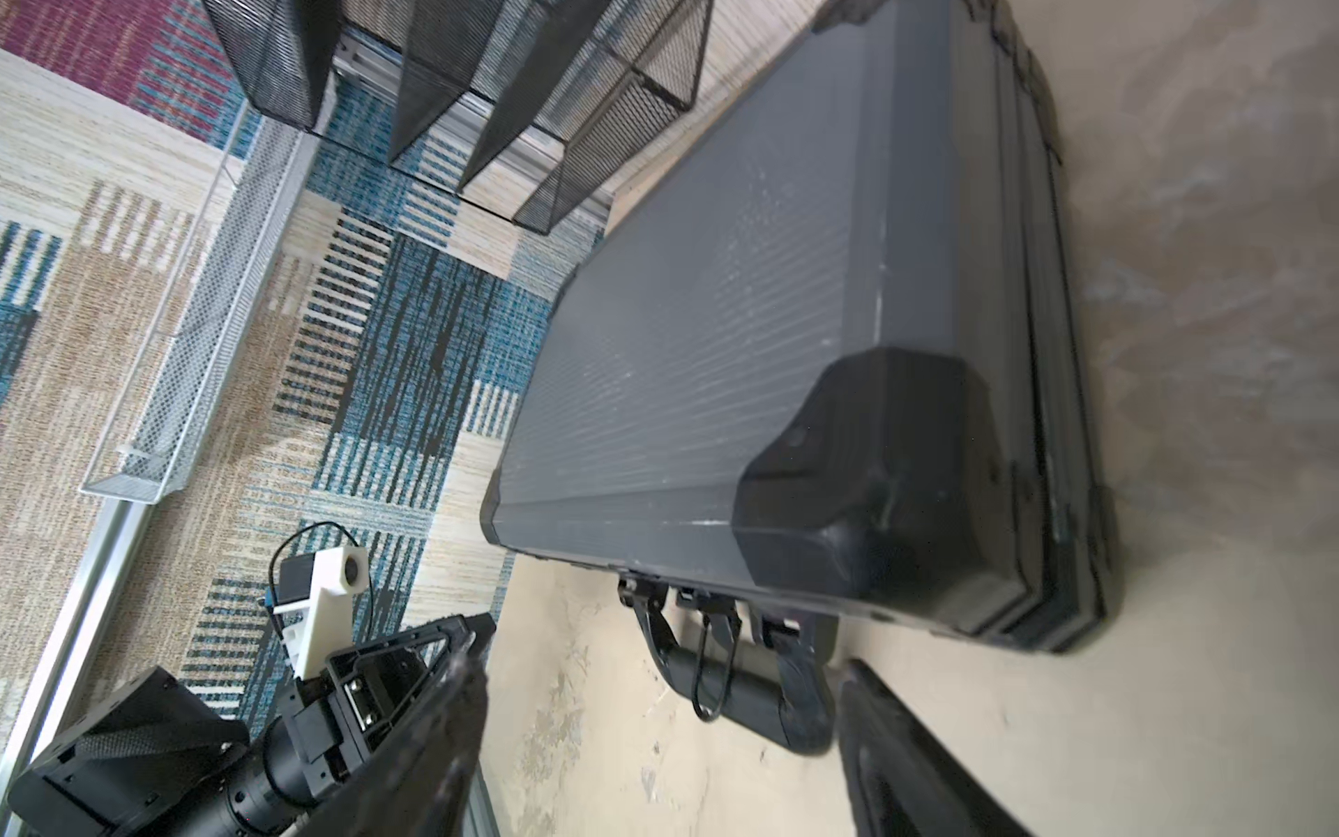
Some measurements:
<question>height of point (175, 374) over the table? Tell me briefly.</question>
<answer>It's 38.1 cm up.</answer>
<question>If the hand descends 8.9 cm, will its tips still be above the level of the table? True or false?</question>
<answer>true</answer>
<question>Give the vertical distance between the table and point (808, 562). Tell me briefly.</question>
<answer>Its height is 12.8 cm.</answer>
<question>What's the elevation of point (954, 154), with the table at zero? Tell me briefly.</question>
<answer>Its height is 11.1 cm.</answer>
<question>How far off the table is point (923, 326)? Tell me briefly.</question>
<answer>It's 12.1 cm up.</answer>
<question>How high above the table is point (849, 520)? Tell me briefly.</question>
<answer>It's 13.0 cm up.</answer>
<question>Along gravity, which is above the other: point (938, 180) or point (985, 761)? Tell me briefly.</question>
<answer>Point (938, 180) is higher.</answer>
